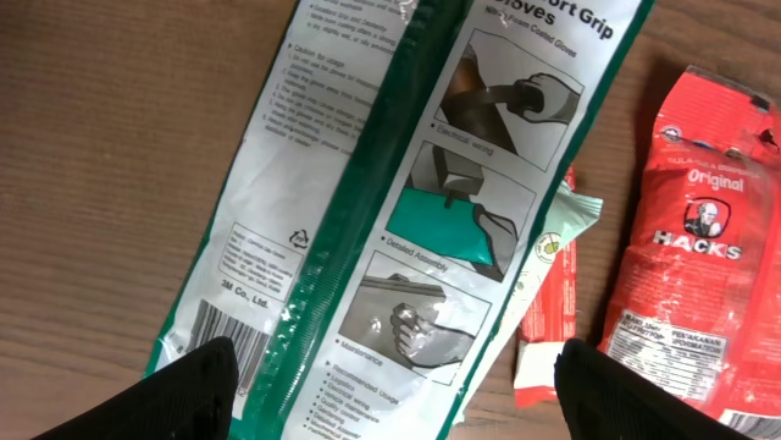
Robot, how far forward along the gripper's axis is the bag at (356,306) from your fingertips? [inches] ~2.1 inches
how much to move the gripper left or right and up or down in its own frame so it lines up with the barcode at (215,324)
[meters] 0.075 meters left, 0.040 meters down
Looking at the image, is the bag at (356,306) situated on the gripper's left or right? left
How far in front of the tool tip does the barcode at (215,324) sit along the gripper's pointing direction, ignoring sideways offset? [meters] ~0.060 meters
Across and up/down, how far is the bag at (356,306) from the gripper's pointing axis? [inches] 0.5 inches left, 1.0 inches down
